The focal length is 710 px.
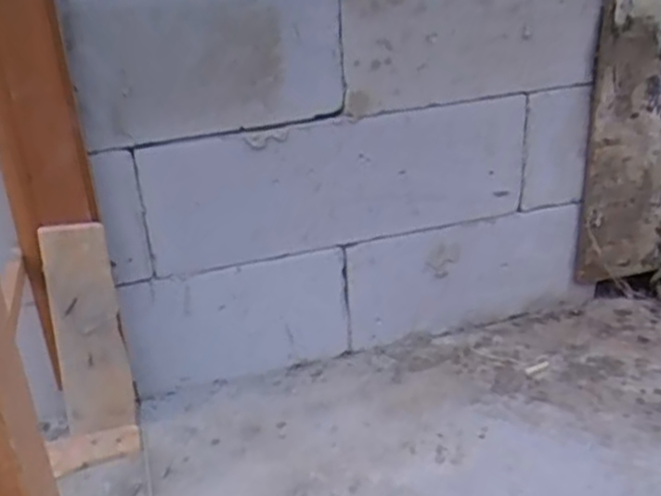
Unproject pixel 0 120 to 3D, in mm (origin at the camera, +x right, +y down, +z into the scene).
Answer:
(-405, -157, 850)

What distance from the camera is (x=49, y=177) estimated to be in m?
0.889

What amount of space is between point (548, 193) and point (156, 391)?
74.3 centimetres

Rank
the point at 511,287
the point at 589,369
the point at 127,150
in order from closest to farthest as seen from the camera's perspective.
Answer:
the point at 127,150 → the point at 589,369 → the point at 511,287

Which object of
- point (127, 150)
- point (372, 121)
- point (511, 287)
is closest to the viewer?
point (127, 150)

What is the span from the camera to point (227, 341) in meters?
1.148

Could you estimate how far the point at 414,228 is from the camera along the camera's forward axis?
47.00 inches

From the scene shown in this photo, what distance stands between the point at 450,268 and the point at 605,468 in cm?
42.1

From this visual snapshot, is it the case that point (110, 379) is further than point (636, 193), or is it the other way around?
point (636, 193)

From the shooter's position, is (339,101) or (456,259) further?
(456,259)

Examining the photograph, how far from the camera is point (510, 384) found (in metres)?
1.156

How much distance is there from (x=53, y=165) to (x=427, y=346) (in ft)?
2.301

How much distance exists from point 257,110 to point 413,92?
238 mm

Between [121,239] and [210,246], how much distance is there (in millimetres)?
132

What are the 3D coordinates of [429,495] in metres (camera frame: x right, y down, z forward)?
(0.129, 0.323, 0.931)

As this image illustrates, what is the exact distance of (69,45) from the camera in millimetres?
887

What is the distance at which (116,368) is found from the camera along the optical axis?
1024 millimetres

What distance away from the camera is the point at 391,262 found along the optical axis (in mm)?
1202

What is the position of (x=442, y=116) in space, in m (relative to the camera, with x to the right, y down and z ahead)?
(0.174, -0.205, 1.115)

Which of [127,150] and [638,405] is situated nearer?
[127,150]

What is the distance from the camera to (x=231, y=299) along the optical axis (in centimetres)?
112.0

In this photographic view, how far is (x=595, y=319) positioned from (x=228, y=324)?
68.2 cm

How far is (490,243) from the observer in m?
1.263
